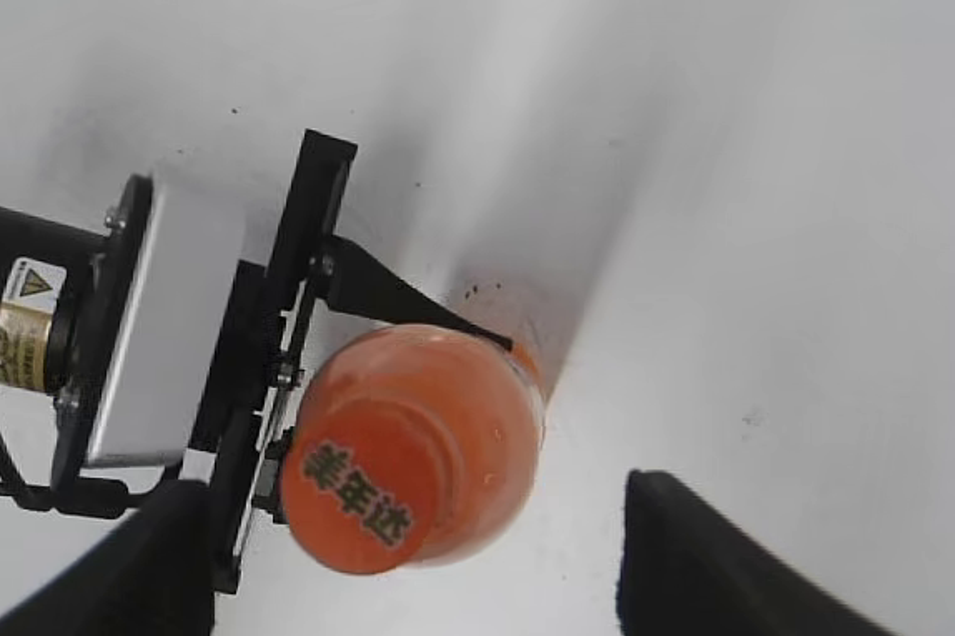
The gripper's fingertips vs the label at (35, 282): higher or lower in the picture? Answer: lower
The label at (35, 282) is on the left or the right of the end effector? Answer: left
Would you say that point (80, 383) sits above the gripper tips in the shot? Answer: yes
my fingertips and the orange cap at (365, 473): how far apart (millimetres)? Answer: 23 millimetres
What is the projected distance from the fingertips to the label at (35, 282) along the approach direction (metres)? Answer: 0.14 metres
